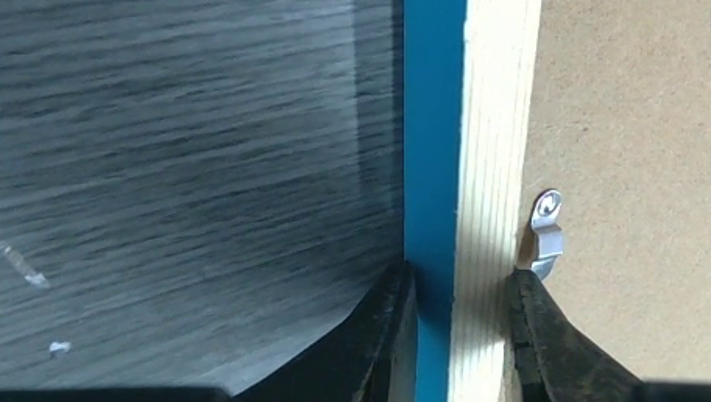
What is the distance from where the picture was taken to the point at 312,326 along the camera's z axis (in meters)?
0.147

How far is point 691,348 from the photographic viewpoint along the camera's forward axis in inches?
8.54

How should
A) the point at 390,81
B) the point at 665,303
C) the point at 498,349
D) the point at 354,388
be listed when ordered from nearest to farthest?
the point at 354,388 → the point at 390,81 → the point at 498,349 → the point at 665,303

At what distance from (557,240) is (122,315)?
0.094m

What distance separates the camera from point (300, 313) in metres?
0.144

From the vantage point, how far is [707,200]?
0.179m

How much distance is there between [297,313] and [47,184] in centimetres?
5.4

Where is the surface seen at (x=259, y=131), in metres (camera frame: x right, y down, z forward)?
(-0.016, -0.012, 0.120)

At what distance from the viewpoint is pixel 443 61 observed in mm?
119

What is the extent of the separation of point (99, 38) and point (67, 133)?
15mm

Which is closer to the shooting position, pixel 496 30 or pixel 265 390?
pixel 265 390

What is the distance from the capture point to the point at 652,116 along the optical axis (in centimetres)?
15.3

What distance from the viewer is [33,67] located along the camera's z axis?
101mm

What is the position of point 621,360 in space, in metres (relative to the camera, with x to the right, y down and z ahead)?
(0.083, 0.050, 0.201)

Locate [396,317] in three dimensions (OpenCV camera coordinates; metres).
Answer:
(0.008, 0.020, 0.118)

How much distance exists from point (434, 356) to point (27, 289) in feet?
0.263

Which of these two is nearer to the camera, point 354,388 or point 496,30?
point 354,388

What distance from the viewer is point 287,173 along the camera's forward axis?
0.126 metres

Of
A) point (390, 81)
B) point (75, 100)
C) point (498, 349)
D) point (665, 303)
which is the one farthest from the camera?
point (665, 303)

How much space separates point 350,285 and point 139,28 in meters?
0.067

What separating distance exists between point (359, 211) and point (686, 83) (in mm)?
86

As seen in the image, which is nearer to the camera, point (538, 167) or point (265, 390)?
point (265, 390)

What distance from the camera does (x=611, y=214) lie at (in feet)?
0.536
